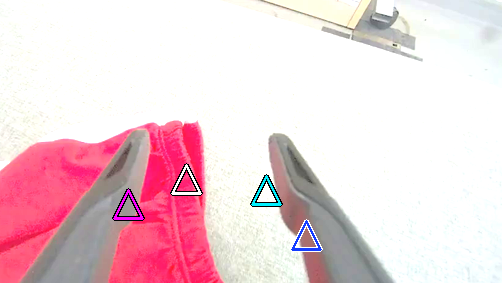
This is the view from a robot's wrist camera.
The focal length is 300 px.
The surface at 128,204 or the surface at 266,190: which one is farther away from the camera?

surface at 266,190

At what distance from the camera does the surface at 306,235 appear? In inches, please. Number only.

3.3

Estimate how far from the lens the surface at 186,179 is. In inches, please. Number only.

6.4

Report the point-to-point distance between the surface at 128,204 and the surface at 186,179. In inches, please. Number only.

3.1

